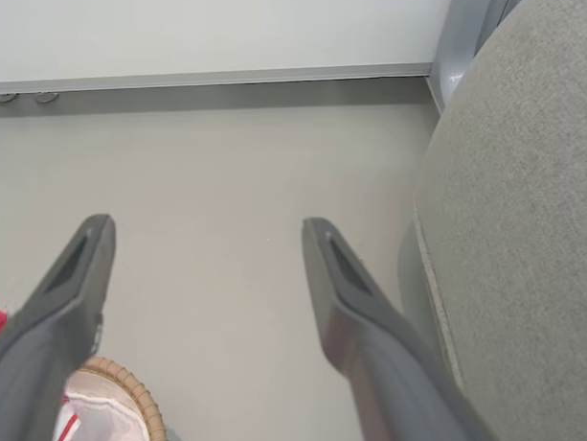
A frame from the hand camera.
estimated depth of the basket at pixel <128, 390>: 29.9 cm
distance between the basket at pixel <128, 390> and the surface at <283, 126>: 45.1 cm
larger camera distance the surface at <408, 407> or the surface at <120, 137>: The surface at <120, 137>
